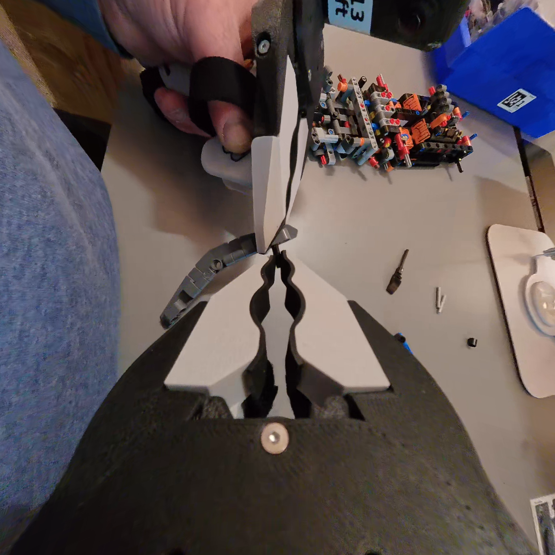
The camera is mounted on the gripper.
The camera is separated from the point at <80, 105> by 57.8 centimeters.
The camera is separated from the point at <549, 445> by 27.6 centimeters.
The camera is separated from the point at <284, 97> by 12.0 centimeters.
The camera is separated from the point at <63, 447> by 8.6 centimeters.
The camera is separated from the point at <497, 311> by 29.5 centimeters.
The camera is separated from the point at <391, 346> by 7.5 centimeters.
